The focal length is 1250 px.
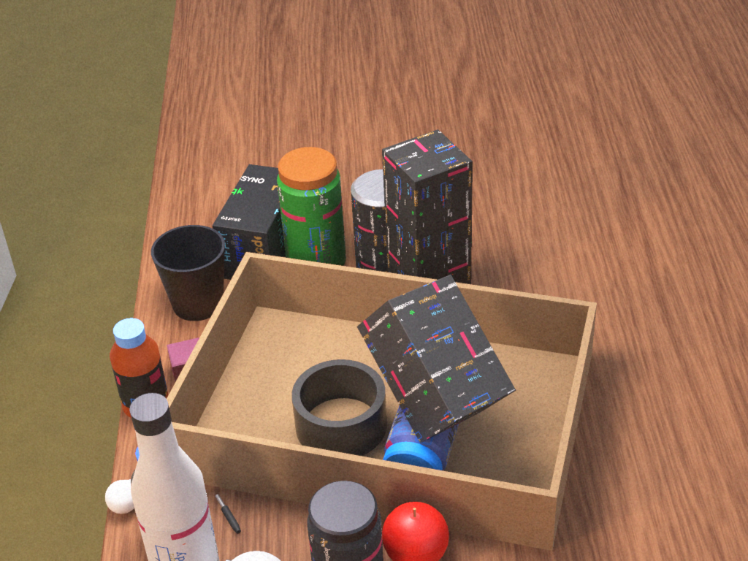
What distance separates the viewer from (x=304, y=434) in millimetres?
1223

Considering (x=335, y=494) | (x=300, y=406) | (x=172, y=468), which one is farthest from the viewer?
(x=300, y=406)

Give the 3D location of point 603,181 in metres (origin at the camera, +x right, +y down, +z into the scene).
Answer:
(0.285, -0.123, 1.555)

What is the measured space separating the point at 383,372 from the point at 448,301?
9.1cm

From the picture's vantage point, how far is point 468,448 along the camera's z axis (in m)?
1.229

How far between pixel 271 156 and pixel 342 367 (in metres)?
0.455

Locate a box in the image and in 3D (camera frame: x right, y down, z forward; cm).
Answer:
(428, 208), at (5.5, -7.3, 127.4)

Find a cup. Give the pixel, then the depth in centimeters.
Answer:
[196, 284], 134.7 centimeters

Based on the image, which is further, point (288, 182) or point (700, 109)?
point (700, 109)

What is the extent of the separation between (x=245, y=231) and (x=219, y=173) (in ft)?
0.782

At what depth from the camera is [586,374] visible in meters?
1.270

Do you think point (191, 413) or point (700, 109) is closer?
point (191, 413)

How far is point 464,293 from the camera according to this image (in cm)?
130.6

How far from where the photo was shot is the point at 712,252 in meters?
1.444

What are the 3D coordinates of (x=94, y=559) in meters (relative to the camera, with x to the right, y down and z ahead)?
(-0.470, 0.470, 2.104)

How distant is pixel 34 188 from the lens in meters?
2.918

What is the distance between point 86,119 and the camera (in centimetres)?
313.1

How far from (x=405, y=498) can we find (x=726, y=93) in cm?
84.0

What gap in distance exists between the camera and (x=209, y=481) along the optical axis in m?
1.207
